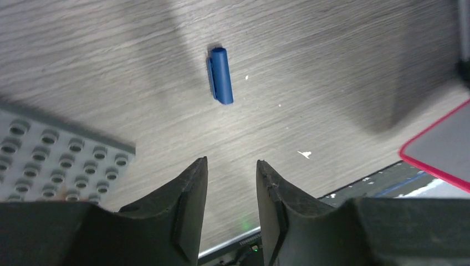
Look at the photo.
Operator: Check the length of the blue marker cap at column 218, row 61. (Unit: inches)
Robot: 1.6 in
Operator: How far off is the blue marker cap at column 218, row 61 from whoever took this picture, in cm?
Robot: 16.4 cm
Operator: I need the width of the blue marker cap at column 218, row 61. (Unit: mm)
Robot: 15 mm
